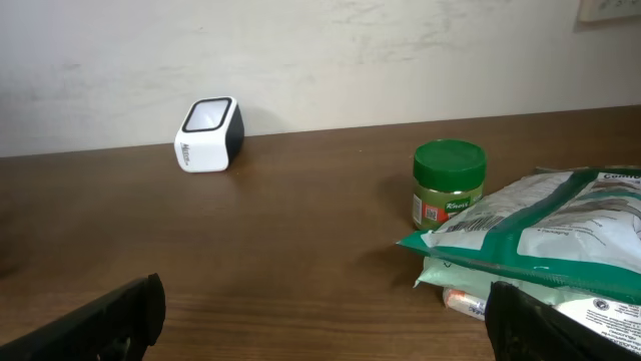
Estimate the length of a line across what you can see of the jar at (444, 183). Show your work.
Real size ≈ 6.2 cm
Edges: (414, 183), (483, 185)
Size in the image = √((483 - 414)² + (185 - 183)²) = 69 px
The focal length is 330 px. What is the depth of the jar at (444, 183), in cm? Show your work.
Distance = focal length × real size / size in the image = 330 × 6.2 / 69 = 29.7 cm
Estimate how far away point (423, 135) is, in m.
0.554
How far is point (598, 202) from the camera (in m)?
0.221
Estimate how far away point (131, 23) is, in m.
0.563
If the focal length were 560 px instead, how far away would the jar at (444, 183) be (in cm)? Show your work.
Distance = focal length × real size / size in the image = 560 × 6.2 / 69 = 50.3 cm
